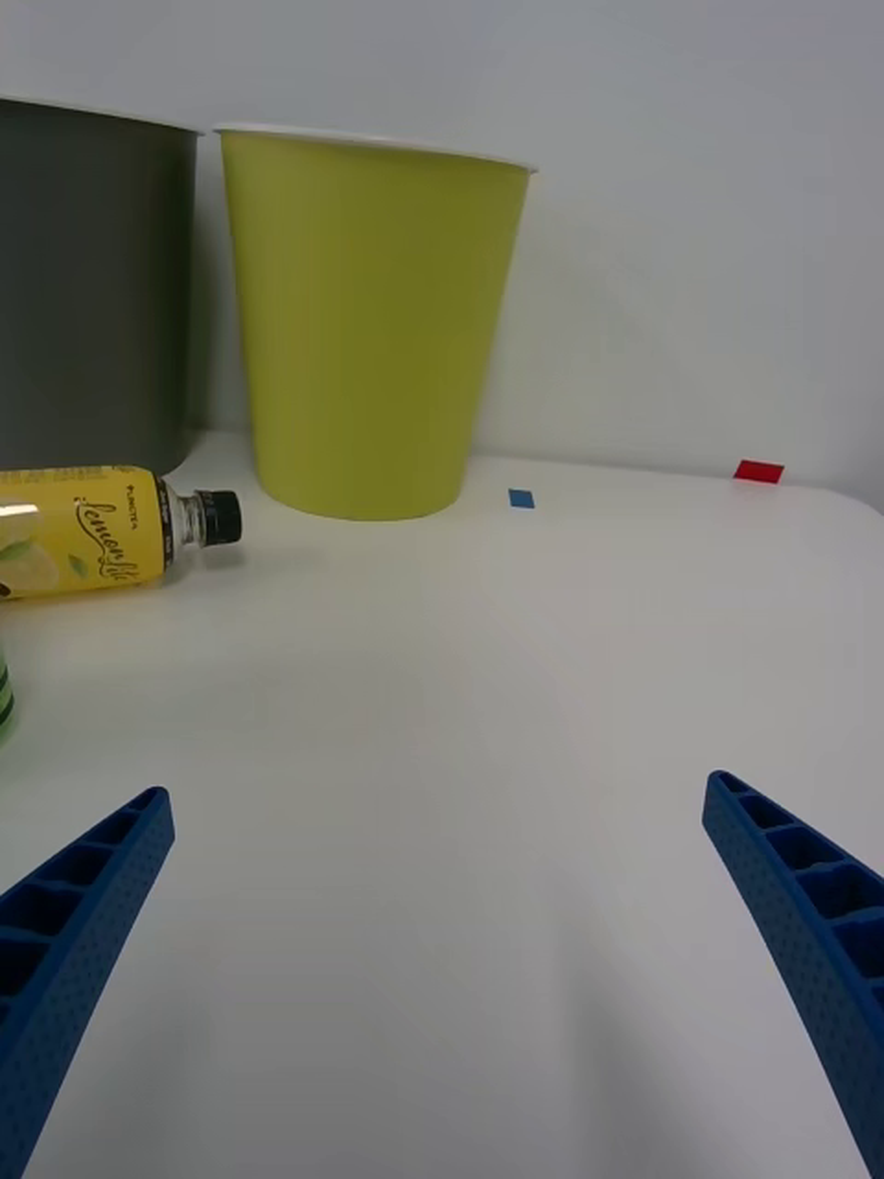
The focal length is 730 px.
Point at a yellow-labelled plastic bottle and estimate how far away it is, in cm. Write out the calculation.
Position in the image: (63, 529)
Edges: (115, 467), (122, 584)
Size in the image = √((122 - 115)² + (584 - 467)²) = 117 px
Real size ≈ 6.1 cm
Distance from the camera = focal length · real size / size in the image = 730 · 6.1 / 117 = 38.1 cm
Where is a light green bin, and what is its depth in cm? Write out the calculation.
Position in the image: (369, 314)
Edges: (329, 514), (375, 141)
Size in the image = √((375 - 329)² + (514 - 141)²) = 376 px
Real size ≈ 23.0 cm
Distance from the camera = focal length · real size / size in the image = 730 · 23.0 / 376 = 44.7 cm
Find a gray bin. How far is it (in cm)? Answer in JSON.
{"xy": [93, 240], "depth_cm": 42.4}
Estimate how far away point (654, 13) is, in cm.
50.8
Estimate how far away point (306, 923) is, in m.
0.231
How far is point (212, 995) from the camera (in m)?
0.208
